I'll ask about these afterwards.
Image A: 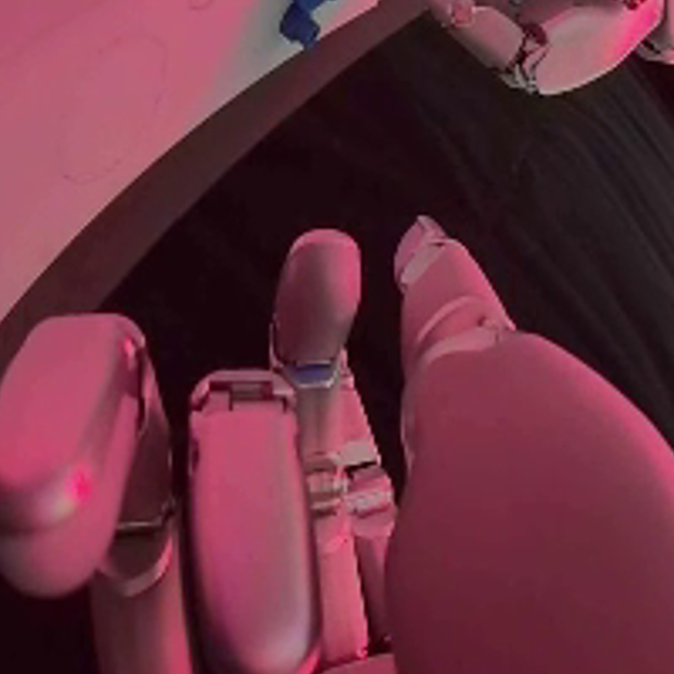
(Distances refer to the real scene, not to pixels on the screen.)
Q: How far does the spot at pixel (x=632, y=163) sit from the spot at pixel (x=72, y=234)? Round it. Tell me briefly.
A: approx 198 cm
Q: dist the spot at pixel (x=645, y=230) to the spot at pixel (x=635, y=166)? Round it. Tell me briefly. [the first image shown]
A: Close to 29 cm.
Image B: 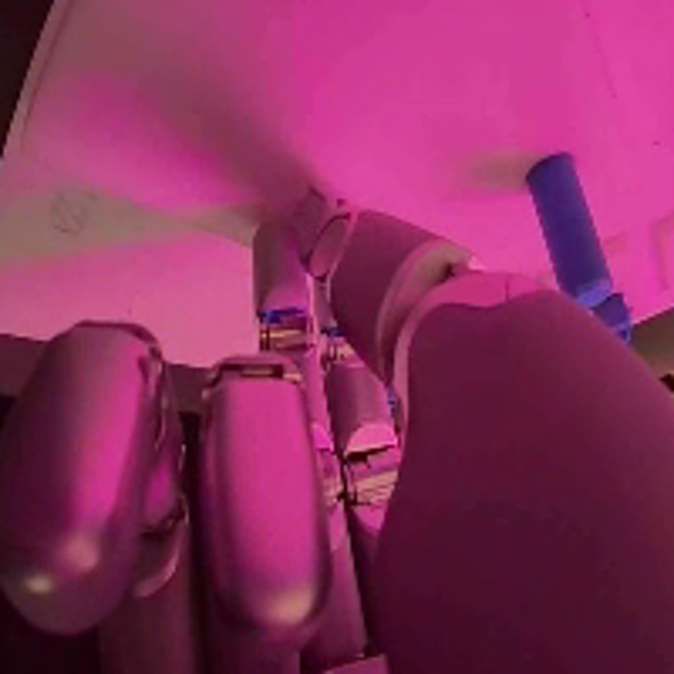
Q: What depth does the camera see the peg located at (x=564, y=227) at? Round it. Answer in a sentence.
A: It's 12 cm away.
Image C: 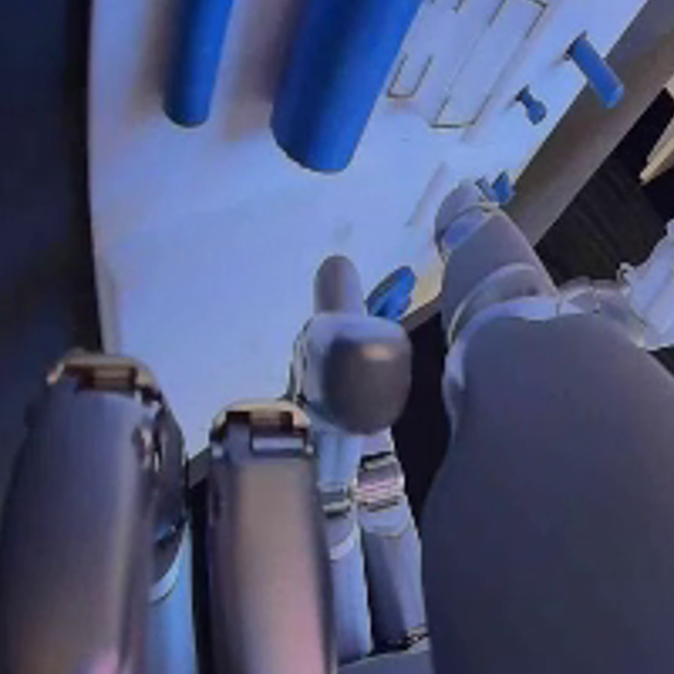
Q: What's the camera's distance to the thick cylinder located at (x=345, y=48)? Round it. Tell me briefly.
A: 13 cm from the camera.
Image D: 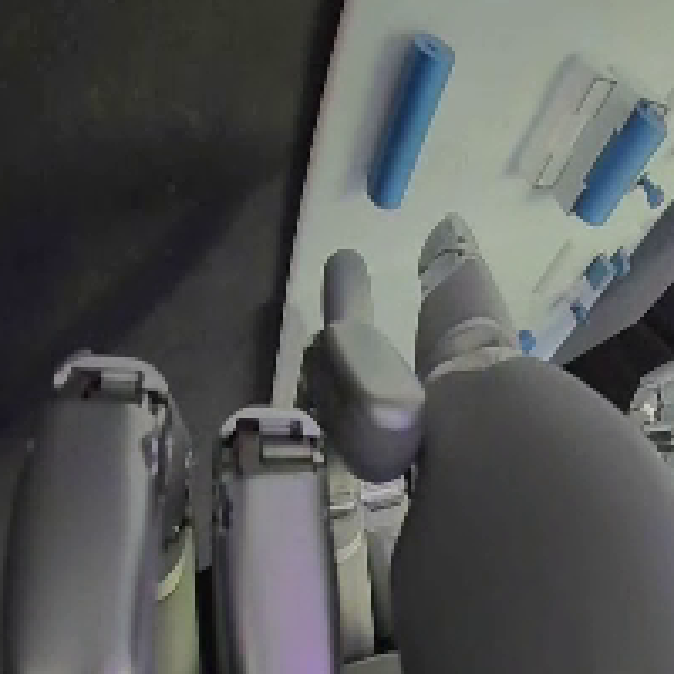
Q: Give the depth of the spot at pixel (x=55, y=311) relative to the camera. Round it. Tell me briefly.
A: Roughly 14 cm from the viewpoint.
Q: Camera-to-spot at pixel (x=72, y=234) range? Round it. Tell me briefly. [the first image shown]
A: Depth: 23 cm.
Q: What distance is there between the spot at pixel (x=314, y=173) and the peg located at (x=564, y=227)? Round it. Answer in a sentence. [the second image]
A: That's roughly 8 cm.
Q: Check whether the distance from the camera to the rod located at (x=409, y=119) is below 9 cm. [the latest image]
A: no
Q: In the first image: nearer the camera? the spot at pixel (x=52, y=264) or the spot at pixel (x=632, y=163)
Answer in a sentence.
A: It looks like the spot at pixel (x=52, y=264) is nearer.
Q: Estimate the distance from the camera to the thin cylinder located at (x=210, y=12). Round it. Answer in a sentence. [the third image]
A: The camera is 10 cm from the thin cylinder located at (x=210, y=12).
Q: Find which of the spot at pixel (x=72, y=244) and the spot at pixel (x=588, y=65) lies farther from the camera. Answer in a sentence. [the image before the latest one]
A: The spot at pixel (x=588, y=65) is farther.
